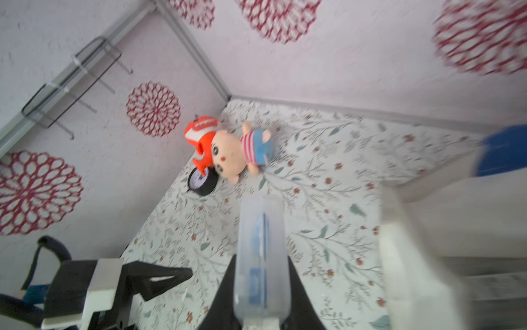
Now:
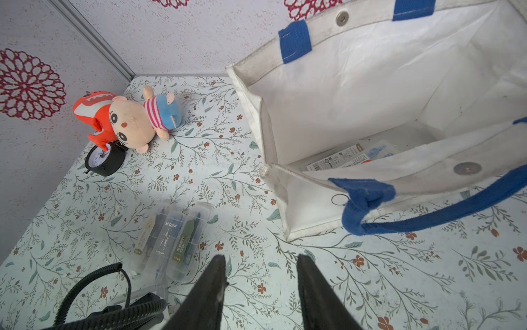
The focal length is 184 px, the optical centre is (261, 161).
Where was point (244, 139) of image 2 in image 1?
[344, 197]
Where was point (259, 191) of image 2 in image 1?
[361, 278]
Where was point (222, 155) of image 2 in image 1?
[314, 210]
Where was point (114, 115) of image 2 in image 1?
[216, 148]
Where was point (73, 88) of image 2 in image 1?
[185, 110]
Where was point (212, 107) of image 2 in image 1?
[306, 147]
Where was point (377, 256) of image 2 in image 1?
out of view
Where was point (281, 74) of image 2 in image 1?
[461, 187]
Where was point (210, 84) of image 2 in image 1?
[305, 118]
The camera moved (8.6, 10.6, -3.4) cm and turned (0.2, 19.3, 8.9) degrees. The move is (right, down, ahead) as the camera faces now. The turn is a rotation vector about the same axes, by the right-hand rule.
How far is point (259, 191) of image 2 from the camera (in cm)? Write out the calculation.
Same point in image 1: (361, 278)
Lens distortion: small, but non-square pixels can throw off triangulation
Depth by eye ≈ 38.7 cm
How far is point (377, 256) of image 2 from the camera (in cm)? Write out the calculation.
Same point in image 1: out of view, so can't triangulate
Depth by eye ≈ 29.3 cm
